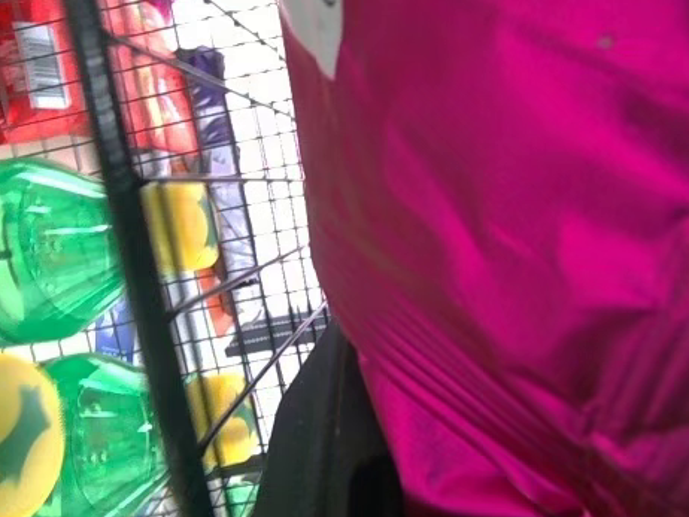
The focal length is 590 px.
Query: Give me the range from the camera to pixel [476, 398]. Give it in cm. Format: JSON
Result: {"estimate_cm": 6.2}
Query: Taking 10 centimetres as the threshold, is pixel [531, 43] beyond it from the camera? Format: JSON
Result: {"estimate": false}
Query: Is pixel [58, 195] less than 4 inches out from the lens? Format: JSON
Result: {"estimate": false}
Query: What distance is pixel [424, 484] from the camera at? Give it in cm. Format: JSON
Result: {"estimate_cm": 6.4}
